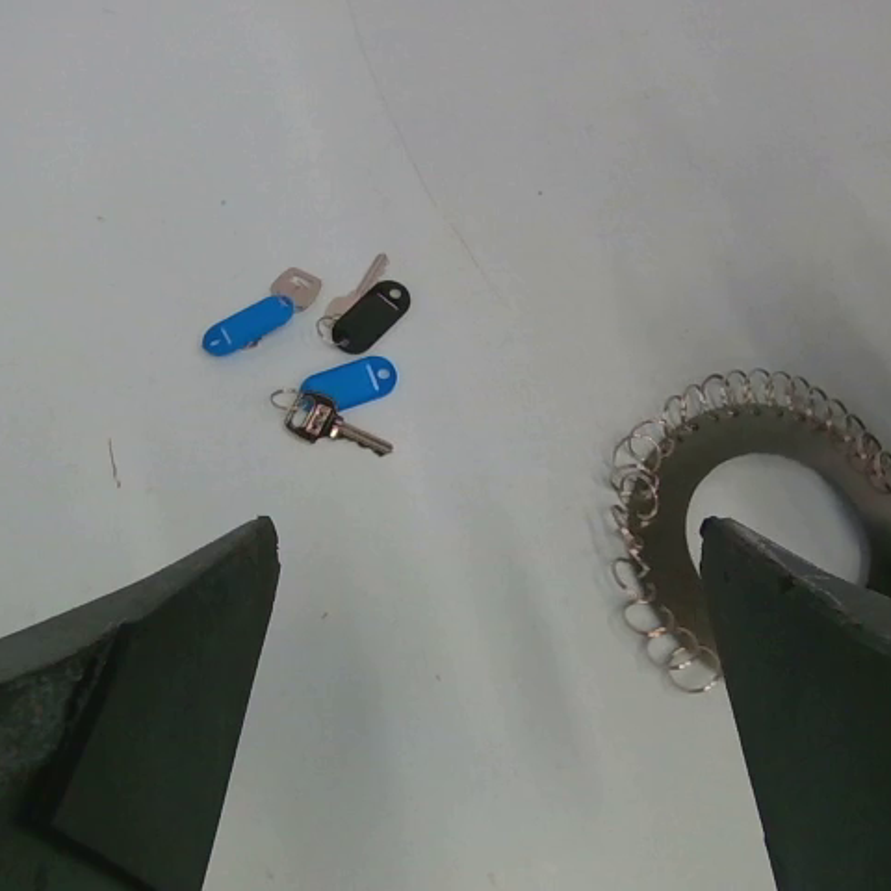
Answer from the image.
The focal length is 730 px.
Operator: Robot, how far are your fingertips from the black key at pixel x=374, y=312 in m? Round it. Just the number.
Robot: 0.24
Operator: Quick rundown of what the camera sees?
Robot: Three keys with plastic tags, two blue and one black, lie on a white surface to the left of a dark ring-shaped object edged with metal loops, with two dark gripper fingers in the foreground.
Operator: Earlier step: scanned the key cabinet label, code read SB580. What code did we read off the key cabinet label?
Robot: The key cabinet label read SB580.
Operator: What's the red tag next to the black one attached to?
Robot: There's no red tag; the ones near the black tag are blue, and each is with a key.
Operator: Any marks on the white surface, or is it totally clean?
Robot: It has a thin, faint line running across the upper part and a few small specks.
